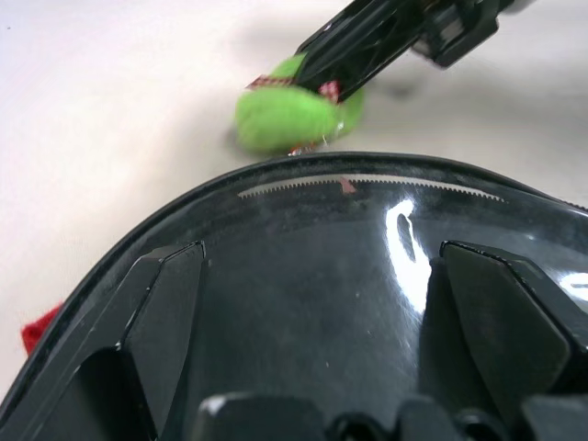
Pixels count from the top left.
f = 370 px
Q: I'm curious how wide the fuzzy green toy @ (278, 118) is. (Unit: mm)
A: Around 23 millimetres across.
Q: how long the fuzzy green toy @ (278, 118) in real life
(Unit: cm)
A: Roughly 5.6 centimetres at its longest.
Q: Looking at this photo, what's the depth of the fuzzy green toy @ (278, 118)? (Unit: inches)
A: Roughly 5.7 inches.
